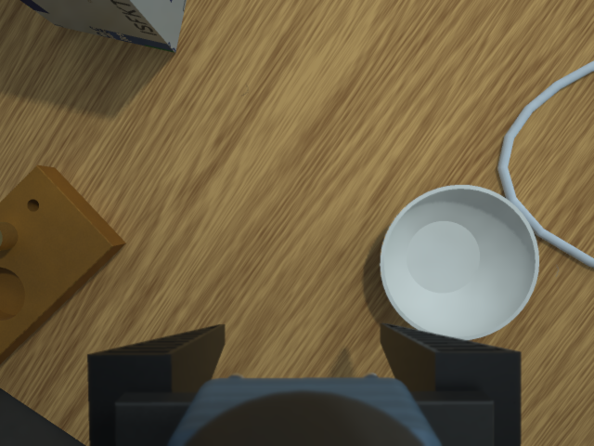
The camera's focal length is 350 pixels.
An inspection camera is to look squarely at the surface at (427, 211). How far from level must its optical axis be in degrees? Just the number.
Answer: 49
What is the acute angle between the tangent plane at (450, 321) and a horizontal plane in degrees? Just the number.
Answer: 52
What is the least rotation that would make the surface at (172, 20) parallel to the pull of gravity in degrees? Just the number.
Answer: 0
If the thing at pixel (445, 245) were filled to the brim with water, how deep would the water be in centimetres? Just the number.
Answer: 2
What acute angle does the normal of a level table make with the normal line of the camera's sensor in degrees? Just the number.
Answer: 3
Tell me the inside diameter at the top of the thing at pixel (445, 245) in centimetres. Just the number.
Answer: 8
